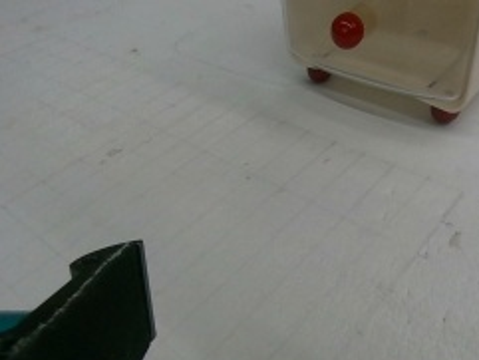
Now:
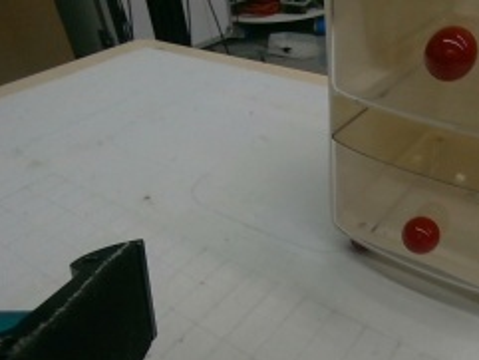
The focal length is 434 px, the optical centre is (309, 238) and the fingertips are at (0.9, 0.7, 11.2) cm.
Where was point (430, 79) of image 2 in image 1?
out of view
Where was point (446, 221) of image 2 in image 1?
[372, 22]
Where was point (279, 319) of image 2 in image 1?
[233, 127]
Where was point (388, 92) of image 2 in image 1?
out of view
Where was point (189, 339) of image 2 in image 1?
[154, 140]
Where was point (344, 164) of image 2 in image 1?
out of view
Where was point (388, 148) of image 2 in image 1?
out of view
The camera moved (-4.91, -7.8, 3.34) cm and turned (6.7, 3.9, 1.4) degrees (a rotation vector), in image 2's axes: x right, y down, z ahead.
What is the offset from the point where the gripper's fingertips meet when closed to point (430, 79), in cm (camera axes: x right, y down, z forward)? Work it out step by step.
In image 1: out of view, so can't triangulate
Depth: about 17.2 cm
Right of the camera = (x - centre x) * depth / focal length = (430 - 309) * 17.2 / 434 = 4.8 cm
Down from the camera = (y - centre y) * depth / focal length = (79 - 238) * 17.2 / 434 = -6.3 cm
Offset = (right, down, depth) - fingertips = (4.8, -6.3, 17.2) - (0.9, 0.7, 11.2) = (3.9, -7.0, 6.0) cm
Between the fingers? no
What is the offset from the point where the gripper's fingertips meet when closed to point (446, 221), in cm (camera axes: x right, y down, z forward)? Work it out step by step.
In image 1: (372, 22)
Lens distortion: small
Without the rotation = (372, 22) rotated by (-6.7, -3.9, -1.4) degrees = (335, 82)
Parallax in y = 82 - 221 = -139 px
Pixels from centre = 82 - 238 = -156 px
Depth = (focal length * move down - pixels from centre * move ahead) / parallax = (434 * (-7.8) - (-156) * 3.34) / (-139) = (-3385.2 - (-521.04)) / (-139) = -2864.16 / (-139) = 20.6 cm
Right of the camera = (x - centre x) * depth / focal length = (446 - 309) * 20.6 / 434 = 6.5 cm
Down from the camera = (y - centre y) * depth / focal length = (221 - 238) * 20.6 / 434 = -0.8 cm
Offset = (right, down, depth) - fingertips = (6.5, -0.8, 20.6) - (0.9, 0.7, 11.2) = (5.6, -1.5, 9.4) cm
Between the fingers? no
